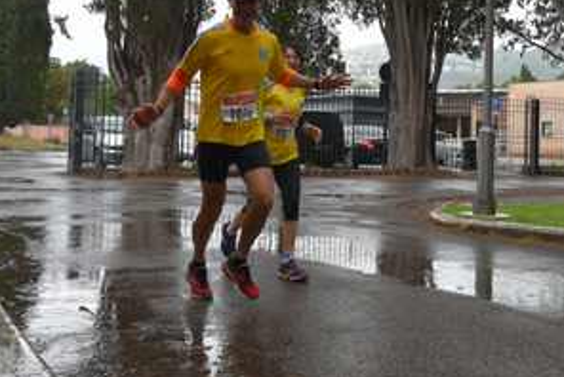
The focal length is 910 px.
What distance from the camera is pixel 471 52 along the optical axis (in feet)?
83.3

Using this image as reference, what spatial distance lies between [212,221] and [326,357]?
1.78m

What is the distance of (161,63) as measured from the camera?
2314cm

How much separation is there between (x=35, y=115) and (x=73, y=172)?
45.0m

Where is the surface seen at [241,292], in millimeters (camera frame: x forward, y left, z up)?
(6020, 266, -674)

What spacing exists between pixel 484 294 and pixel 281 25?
2102 cm

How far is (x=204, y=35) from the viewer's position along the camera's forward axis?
18.9 feet

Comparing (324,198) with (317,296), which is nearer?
(317,296)

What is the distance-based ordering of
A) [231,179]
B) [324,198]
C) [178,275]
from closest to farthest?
[178,275] → [324,198] → [231,179]

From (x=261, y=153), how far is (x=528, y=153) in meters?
23.6

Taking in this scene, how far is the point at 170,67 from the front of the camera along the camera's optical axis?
76.3 feet

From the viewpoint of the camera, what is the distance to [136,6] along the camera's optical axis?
22.6 meters

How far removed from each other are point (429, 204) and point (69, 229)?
643cm

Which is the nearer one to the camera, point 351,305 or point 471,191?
point 351,305

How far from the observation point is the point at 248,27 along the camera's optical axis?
19.1 feet

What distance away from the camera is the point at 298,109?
7.07 metres

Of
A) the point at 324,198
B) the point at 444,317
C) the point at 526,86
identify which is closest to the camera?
the point at 444,317

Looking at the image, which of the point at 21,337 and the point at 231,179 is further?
the point at 231,179

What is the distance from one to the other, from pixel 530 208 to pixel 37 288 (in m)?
7.92

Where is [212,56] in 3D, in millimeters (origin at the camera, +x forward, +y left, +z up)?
(5734, 442, 842)

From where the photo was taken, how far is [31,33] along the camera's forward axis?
63921 millimetres

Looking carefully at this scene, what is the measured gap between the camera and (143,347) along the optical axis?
4.57 meters

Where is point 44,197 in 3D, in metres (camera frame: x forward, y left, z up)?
(14.56, 3.75, -0.12)
